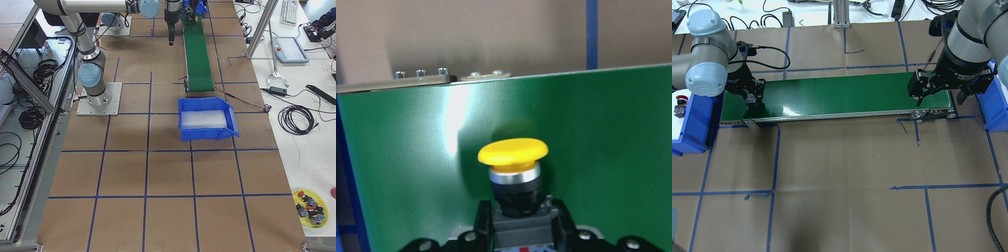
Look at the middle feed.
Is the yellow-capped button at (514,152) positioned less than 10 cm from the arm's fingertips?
Yes.
